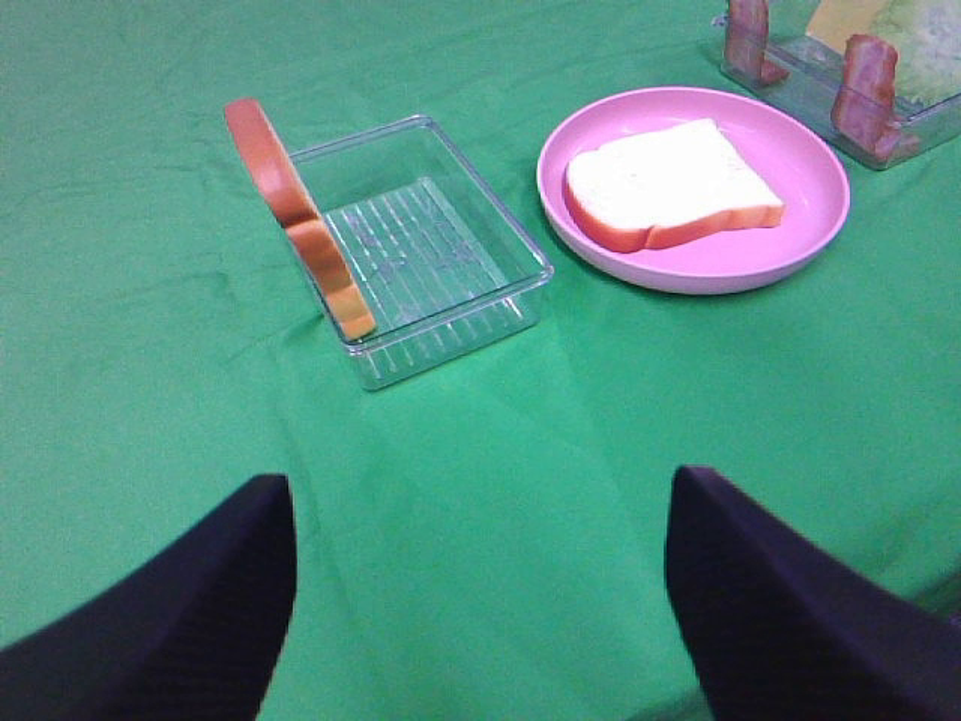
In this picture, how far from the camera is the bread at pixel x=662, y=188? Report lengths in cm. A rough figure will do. 52 cm
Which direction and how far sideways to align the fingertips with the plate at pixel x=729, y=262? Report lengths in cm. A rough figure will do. 17 cm right
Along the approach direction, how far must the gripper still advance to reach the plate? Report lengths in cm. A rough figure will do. 38 cm
